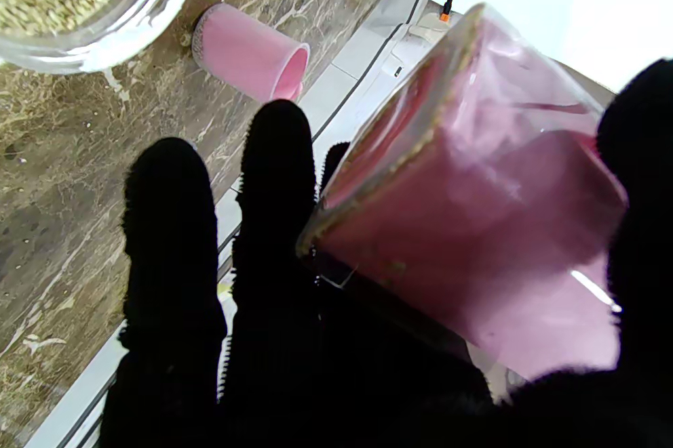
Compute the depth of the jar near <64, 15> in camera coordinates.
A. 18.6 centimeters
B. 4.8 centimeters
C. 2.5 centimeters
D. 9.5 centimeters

A.

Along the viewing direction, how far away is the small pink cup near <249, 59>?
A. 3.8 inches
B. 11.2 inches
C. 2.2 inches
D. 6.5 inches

B.

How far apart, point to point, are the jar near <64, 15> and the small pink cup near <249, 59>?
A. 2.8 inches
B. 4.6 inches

B.

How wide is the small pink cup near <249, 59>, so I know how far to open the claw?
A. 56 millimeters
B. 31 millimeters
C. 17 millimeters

A.

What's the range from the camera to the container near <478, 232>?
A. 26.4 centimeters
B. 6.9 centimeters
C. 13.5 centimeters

B.

